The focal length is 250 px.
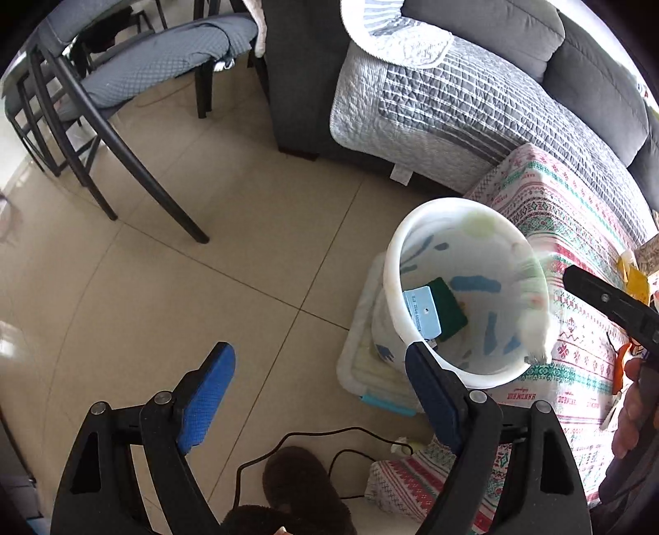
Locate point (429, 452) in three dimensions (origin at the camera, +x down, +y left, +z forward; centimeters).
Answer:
(28.1, -17.2, 30.5)

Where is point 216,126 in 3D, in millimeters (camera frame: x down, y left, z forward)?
(-514, 362, 697)

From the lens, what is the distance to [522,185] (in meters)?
0.275

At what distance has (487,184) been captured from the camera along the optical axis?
38.7cm

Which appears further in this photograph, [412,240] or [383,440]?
[383,440]

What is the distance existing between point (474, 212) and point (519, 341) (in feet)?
0.481

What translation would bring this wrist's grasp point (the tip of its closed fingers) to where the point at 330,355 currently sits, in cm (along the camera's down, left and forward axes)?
(11.3, -1.6, 33.0)

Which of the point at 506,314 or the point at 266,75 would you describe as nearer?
the point at 506,314

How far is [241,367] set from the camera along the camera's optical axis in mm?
441

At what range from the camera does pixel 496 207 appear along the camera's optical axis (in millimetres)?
340

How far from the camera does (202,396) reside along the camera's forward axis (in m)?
0.072

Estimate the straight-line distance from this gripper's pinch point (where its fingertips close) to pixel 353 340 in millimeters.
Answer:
232

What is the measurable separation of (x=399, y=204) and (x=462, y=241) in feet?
1.188

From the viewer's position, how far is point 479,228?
24.4cm

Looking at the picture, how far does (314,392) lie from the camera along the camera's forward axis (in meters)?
0.431

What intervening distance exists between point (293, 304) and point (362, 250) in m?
0.192

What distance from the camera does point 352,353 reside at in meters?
0.343

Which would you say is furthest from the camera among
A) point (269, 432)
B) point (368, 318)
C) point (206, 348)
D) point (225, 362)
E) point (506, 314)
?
point (206, 348)

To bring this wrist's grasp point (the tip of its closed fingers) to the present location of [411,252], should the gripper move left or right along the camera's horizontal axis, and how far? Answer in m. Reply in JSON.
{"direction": "right", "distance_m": 0.108}

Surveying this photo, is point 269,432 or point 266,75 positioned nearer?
point 269,432

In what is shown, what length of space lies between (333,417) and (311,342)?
0.500 feet

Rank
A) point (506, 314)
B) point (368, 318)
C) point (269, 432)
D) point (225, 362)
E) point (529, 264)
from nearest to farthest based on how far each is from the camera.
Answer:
1. point (225, 362)
2. point (529, 264)
3. point (506, 314)
4. point (368, 318)
5. point (269, 432)

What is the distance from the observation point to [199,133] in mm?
682

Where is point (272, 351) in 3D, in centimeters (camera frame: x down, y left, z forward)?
(14.2, 9.5, 45.8)

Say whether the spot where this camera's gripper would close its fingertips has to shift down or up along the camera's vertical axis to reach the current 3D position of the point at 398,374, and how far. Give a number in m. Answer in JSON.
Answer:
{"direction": "down", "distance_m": 0.107}

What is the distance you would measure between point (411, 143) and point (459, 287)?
0.297 metres

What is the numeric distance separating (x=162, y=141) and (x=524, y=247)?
3.336 feet
